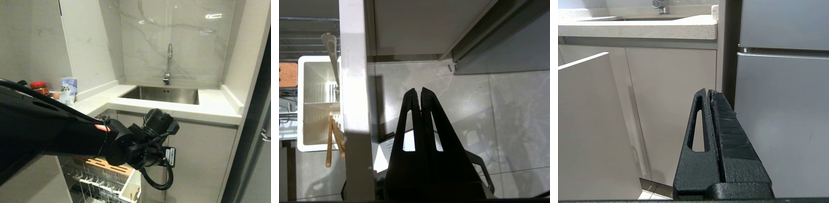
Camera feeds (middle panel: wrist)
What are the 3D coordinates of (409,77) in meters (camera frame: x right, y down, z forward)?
(-0.029, -0.127, 0.959)

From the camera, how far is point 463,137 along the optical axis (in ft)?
3.10

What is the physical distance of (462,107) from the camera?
36.80 inches

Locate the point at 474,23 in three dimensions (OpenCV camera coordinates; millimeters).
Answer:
(193, -254, 608)

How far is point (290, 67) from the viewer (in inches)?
13.43

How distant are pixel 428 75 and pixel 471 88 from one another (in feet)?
0.74

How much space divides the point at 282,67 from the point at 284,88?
4.1cm

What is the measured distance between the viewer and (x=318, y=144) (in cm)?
32.2

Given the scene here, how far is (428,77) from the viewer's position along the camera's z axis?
0.96 meters

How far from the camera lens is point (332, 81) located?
0.40 metres

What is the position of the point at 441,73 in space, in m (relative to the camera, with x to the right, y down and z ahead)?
(0.136, -0.146, 0.968)

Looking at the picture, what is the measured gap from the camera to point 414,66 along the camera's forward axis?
3.172 feet

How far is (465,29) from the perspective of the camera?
2.095 ft

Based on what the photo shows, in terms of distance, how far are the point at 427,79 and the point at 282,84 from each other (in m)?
0.71

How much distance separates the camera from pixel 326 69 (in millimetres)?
365
